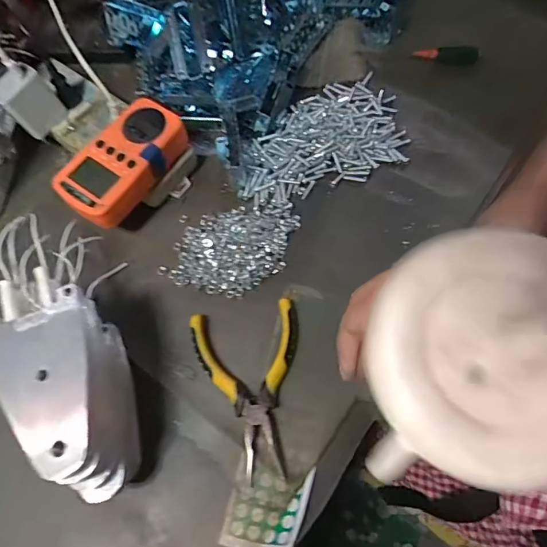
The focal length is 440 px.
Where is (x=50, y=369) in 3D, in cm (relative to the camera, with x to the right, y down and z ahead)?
(-15.5, 6.7, 30.6)

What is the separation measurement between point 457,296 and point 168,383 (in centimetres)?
30.8

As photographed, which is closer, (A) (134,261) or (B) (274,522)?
(B) (274,522)

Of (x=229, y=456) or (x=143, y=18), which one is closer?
(x=229, y=456)

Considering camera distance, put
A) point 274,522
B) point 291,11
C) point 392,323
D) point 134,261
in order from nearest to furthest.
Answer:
point 392,323
point 274,522
point 134,261
point 291,11

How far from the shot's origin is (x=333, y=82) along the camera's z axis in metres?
0.50

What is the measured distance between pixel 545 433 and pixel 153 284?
36.4cm

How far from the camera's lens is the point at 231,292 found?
42.1cm

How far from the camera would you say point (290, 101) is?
0.50 m

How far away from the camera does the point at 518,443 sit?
0.407 feet

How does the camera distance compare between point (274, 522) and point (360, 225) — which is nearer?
point (274, 522)

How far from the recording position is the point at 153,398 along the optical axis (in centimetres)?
38.3

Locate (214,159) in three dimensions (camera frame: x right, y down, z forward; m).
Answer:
(-0.064, -0.124, 0.477)

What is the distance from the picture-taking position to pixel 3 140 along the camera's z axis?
481mm

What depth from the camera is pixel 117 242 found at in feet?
1.46

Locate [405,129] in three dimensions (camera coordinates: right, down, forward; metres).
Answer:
(0.143, -0.157, 0.477)

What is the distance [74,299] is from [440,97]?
0.44m

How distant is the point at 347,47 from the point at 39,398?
0.47 meters

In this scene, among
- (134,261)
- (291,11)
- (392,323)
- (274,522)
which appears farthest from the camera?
(291,11)

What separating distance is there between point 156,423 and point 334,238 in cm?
23.6

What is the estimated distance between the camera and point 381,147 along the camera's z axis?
1.534 ft

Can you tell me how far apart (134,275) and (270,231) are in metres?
0.14

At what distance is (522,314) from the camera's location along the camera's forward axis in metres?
0.14
